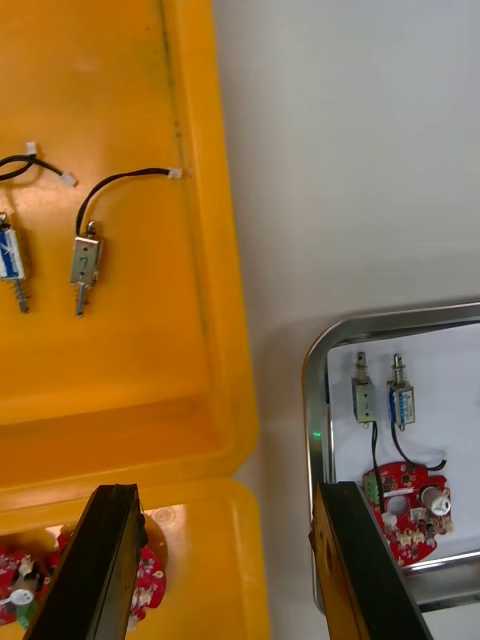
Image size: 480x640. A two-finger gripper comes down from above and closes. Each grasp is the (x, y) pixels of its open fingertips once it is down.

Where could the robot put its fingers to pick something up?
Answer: [[65, 197], [128, 243]]

